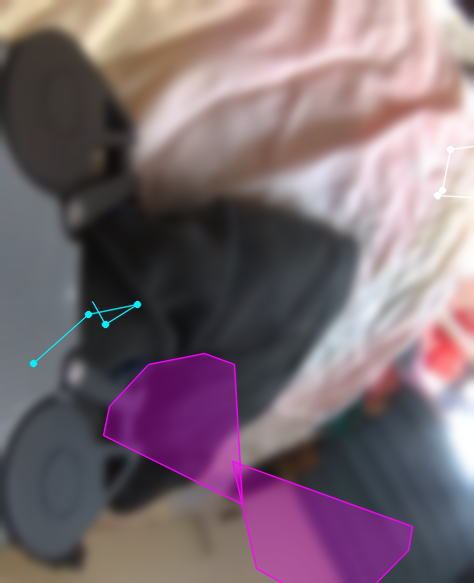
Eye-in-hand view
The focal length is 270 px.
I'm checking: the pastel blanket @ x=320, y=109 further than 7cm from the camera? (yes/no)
yes
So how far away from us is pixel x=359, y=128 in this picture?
around 15.9cm
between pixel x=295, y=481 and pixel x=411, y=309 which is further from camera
pixel x=295, y=481
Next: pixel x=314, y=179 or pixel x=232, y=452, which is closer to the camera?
pixel x=314, y=179
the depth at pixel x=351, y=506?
around 127.6cm
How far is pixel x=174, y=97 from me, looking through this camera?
around 12.0cm
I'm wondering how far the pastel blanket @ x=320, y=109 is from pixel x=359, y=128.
around 3.8cm
